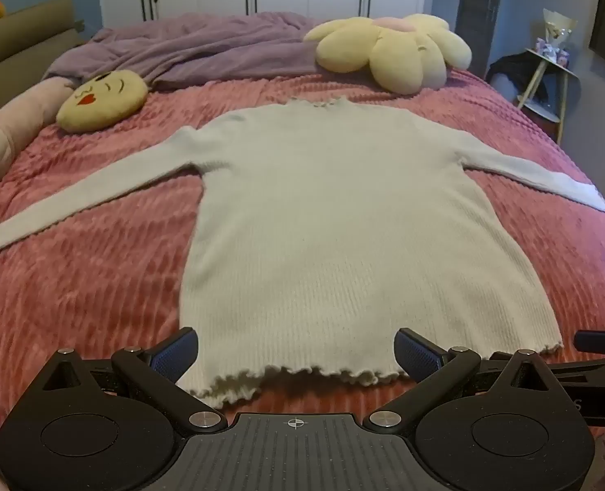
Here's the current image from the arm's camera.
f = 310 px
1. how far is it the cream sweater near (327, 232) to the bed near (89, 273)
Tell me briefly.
Approximately 27.7 centimeters.
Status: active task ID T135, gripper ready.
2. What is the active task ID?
T135
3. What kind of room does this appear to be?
It appears to be a bedroom.
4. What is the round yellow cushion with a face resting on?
It is resting on the pink ribbed bedspread.
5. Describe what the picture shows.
A cream long-sleeved sweater with wavy edges is laid out flat on a pink bedspread, with cushions and a purple cover behind it and a dark gripper in front.
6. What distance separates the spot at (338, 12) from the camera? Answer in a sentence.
That's 175.4 centimeters.
